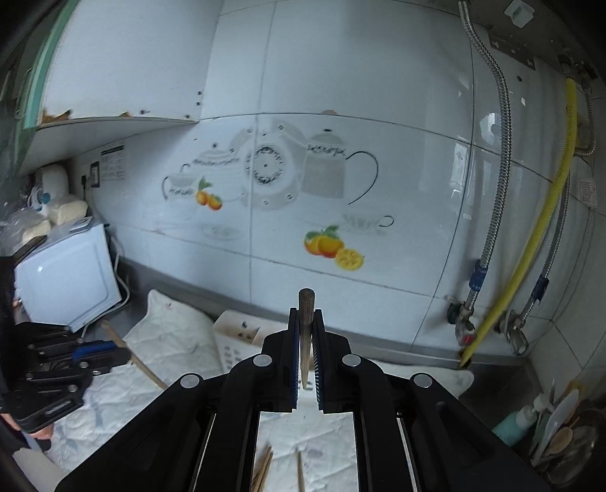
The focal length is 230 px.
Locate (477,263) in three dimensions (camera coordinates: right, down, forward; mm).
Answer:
(265, 10, 282)

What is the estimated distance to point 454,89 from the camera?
0.706 ft

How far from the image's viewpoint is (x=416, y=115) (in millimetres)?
254

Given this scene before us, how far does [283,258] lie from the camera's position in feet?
1.319

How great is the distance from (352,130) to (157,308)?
0.595 m

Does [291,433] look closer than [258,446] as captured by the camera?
No

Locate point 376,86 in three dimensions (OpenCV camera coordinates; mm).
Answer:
(106, -244, 253)

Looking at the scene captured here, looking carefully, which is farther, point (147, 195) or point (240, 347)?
point (147, 195)

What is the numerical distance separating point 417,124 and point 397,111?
3.4 cm

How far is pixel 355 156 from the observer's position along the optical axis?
0.305 m

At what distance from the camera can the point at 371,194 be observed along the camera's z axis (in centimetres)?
31.8

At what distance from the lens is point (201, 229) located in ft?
1.426

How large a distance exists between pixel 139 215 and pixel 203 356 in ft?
1.259

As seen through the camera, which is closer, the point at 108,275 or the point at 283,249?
the point at 283,249

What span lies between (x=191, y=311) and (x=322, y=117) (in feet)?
1.550

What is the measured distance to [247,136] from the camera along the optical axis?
338 millimetres

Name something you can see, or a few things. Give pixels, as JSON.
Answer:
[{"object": "white appliance", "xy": [64, 276]}, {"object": "white slotted utensil holder", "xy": [233, 333]}, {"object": "yellow hose", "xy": [530, 242]}]

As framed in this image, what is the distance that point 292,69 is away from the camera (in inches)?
10.80
